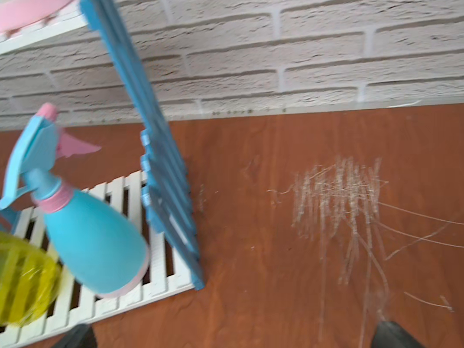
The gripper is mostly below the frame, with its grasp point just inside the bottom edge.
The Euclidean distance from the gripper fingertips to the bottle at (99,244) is 26.9 cm.
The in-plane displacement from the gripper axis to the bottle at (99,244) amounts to 15.1 cm left and 11.8 cm down.
